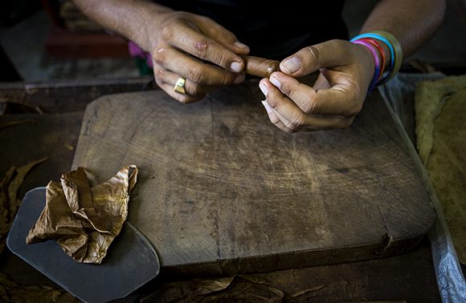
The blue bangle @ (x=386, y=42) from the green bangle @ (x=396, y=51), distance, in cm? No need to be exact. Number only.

2

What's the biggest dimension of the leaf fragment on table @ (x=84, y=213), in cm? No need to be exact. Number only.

16

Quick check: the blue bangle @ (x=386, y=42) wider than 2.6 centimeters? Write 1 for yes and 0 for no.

1

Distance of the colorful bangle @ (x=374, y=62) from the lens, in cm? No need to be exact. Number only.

63

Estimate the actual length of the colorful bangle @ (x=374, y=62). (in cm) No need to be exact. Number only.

6

